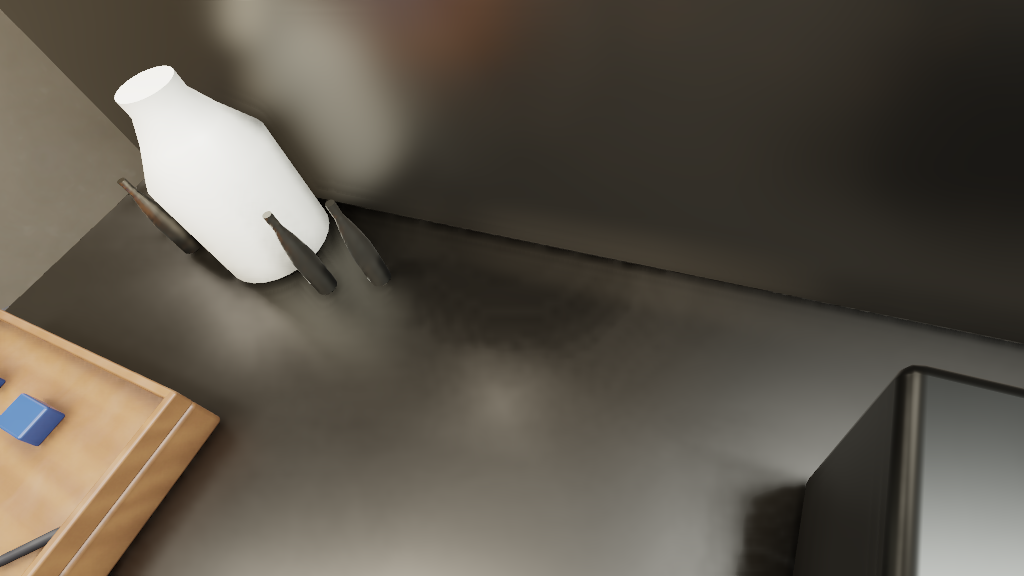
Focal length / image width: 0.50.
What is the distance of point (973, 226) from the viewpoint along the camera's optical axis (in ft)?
1.172

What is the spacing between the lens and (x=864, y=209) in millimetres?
382

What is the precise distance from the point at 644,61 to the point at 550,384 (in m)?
0.287

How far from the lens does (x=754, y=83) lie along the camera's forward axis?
0.340 metres

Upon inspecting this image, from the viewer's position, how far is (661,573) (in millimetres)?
388

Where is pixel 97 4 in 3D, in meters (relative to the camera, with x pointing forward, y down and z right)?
(0.568, -0.308, -0.450)

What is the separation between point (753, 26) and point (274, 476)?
1.752 feet

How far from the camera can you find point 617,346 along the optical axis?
0.503m

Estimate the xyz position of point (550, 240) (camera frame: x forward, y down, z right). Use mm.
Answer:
(575, -52, 42)

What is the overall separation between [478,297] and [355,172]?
219 millimetres

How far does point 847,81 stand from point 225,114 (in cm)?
55.2

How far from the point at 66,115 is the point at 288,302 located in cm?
179.3

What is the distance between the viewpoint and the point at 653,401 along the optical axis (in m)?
0.465

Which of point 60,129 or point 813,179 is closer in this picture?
point 813,179

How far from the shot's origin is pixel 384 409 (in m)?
0.517

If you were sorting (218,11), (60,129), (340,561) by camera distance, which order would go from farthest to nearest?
(60,129) > (218,11) > (340,561)

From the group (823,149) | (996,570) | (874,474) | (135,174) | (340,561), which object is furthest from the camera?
(135,174)

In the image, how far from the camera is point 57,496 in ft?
1.590

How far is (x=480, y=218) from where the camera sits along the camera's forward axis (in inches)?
23.50

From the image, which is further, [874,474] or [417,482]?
[417,482]

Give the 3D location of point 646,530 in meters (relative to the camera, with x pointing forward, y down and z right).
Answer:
(0.407, 0.188, 0.104)

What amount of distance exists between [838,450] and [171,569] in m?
0.547
